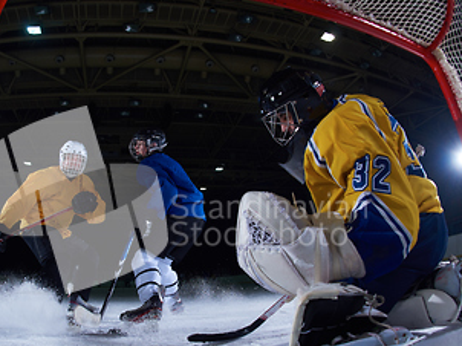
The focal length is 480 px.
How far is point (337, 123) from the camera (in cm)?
154.2
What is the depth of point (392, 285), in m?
1.685
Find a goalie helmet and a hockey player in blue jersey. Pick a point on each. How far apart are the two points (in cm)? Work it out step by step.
Goalie helmet: at (291, 103), depth: about 179.1 cm
Hockey player in blue jersey: at (176, 224), depth: about 386.2 cm
Difference in the image plane: about 67.9 cm
Depth difference = 386.2 - 179.1 = 207.1 cm
Total distance = sqrt(difference in the image plane^2 + depth difference^2) = sqrt(67.9^2 + 207.1^2) = 217.9 cm
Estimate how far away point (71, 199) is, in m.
3.711
